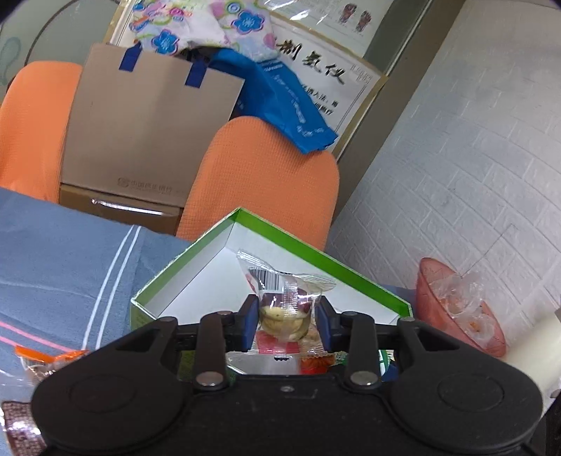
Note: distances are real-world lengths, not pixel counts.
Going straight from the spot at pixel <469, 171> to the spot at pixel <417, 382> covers 72 centimeters.
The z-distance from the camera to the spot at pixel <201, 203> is 53 centimeters.
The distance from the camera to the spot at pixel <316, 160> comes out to 60 centimeters.
